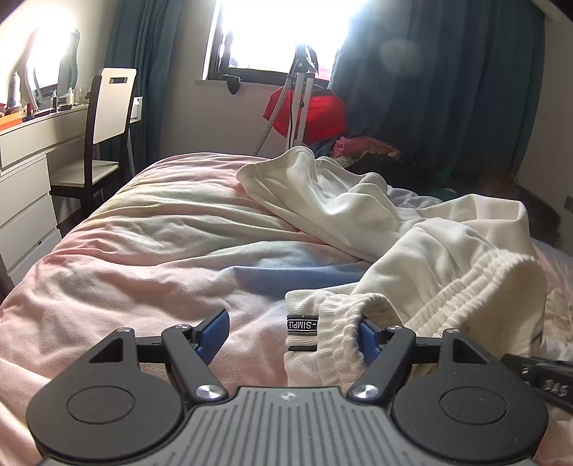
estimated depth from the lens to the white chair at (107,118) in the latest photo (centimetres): 90
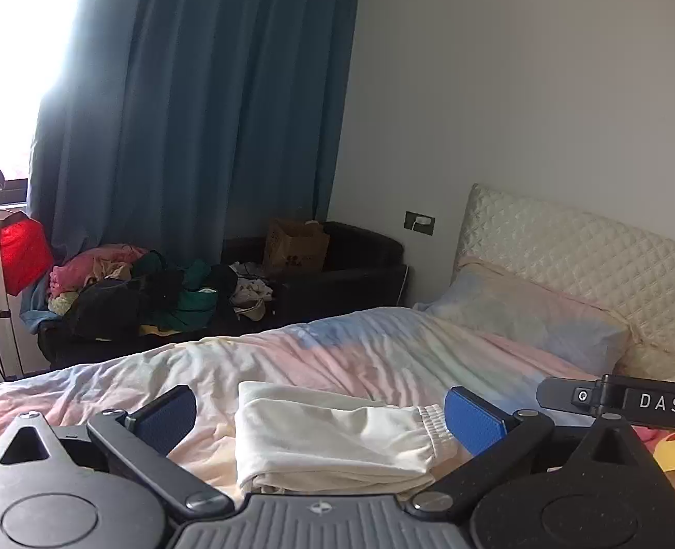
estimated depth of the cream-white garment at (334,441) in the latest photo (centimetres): 62
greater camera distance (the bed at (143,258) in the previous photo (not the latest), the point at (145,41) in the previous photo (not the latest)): point at (145,41) in the previous photo (not the latest)
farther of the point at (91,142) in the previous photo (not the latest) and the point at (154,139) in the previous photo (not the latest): point at (154,139) in the previous photo (not the latest)
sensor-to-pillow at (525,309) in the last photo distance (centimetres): 114
